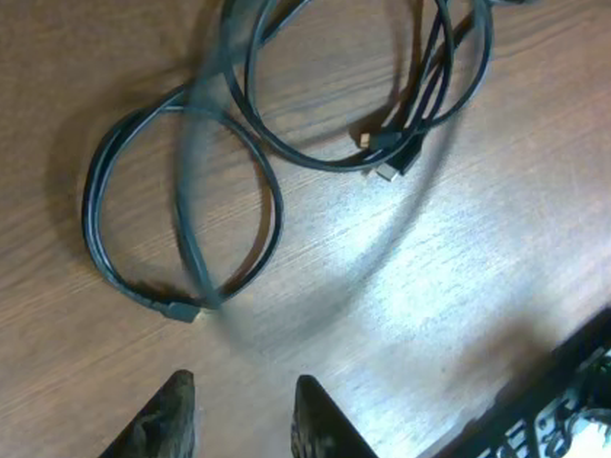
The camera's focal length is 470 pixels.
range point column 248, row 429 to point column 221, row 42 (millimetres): 254
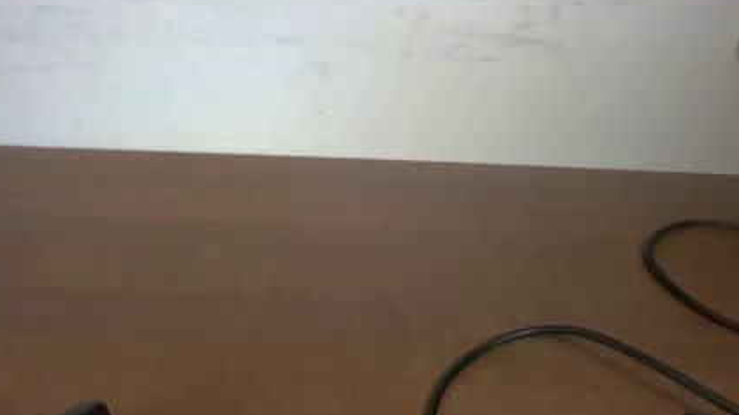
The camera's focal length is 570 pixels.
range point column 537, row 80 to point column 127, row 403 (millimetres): 469
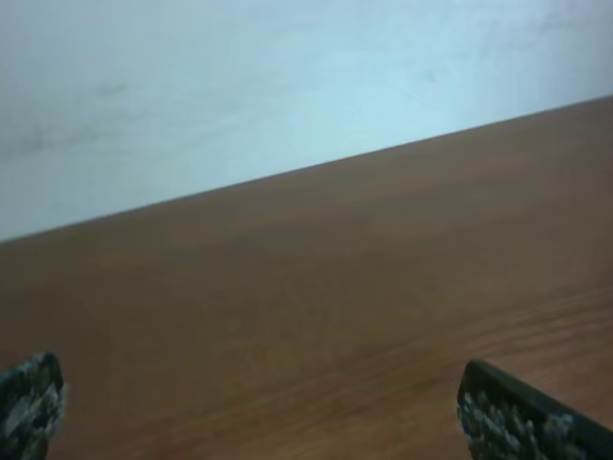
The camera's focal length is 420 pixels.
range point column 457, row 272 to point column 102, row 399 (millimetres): 319
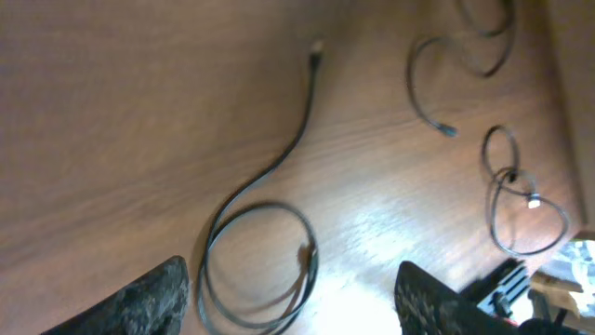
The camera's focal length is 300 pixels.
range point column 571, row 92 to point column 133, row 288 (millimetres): 1020
